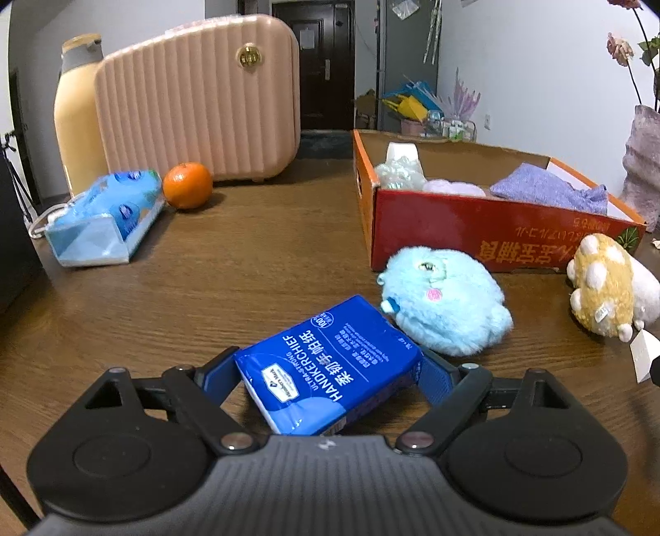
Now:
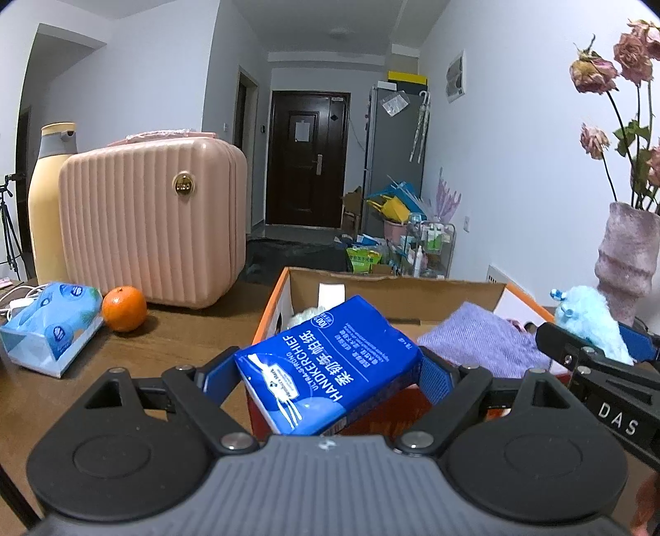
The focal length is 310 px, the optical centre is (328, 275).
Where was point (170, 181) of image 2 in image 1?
[234, 55]
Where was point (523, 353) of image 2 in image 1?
[583, 202]
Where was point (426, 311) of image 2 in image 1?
[483, 175]
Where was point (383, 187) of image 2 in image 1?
[398, 87]
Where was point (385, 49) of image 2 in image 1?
out of view
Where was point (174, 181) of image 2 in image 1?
[238, 54]
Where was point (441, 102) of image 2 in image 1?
[454, 5]
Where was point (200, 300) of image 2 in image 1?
[269, 168]
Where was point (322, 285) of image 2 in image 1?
[393, 145]
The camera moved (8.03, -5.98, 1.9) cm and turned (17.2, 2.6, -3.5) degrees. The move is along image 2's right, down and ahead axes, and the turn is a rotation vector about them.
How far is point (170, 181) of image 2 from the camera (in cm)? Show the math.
In image 1: (234, 55)
Lens distortion: too large to triangulate
Depth by eye ≈ 33.9 cm
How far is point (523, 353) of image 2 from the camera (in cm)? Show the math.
In image 1: (583, 202)
Lens distortion: too large to triangulate
Depth by eye ≈ 24.4 cm
